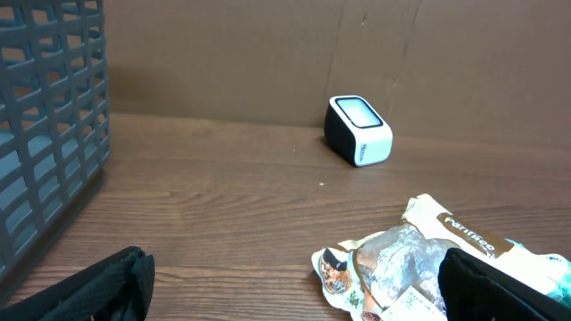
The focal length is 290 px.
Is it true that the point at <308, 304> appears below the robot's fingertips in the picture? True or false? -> true
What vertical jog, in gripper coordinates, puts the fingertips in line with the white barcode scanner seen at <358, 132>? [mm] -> down 99mm
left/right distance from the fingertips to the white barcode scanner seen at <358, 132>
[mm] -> right 121mm
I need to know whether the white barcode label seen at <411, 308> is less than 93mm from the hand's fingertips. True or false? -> false
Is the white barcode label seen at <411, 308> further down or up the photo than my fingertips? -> down
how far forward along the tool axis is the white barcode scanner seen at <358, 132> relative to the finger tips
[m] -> roughly 0.393m
